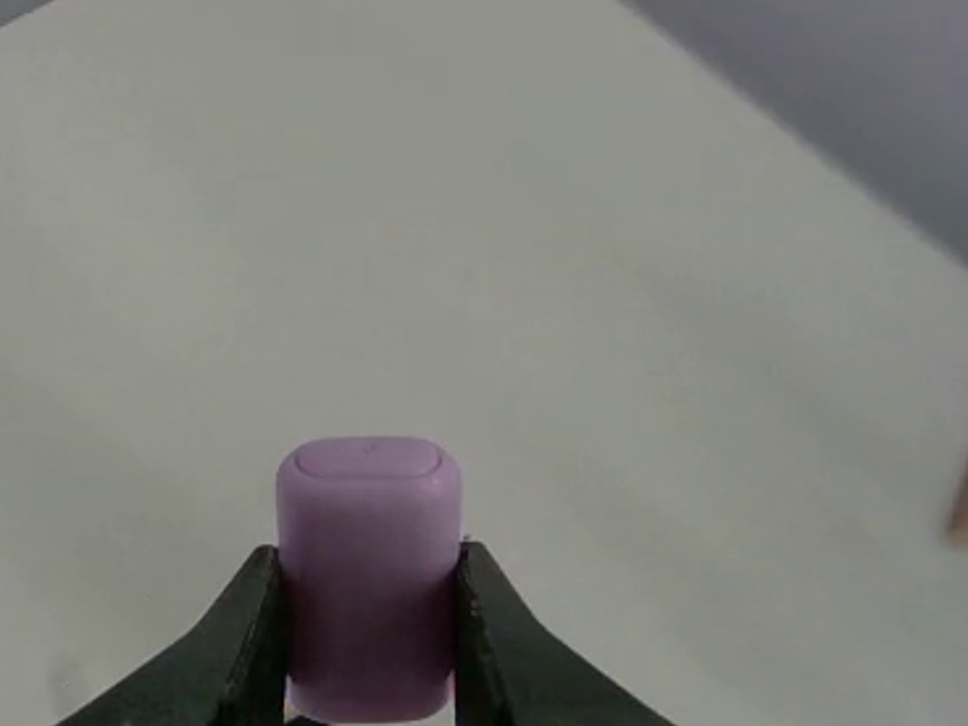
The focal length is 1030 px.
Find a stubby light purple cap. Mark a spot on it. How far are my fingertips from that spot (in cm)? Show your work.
Where the fingertips would meet: pixel (366, 567), depth ≈ 14.9 cm
Stubby light purple cap: pixel (366, 569), depth ≈ 12.9 cm
Ahead = object depth - fingertip depth = 12.9 - 14.9 = -2.0 cm
Right of the fingertips ≈ 0.0 cm
Down from the fingertips ≈ -0.2 cm
Total distance = sqrt(ahead^2 + right^2 + down^2) = sqrt((-2.0)^2 + 0.0^2 + (-0.2)^2) = 2.0 cm
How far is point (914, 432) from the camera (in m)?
0.602
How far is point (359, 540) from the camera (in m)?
0.128
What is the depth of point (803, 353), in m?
0.607
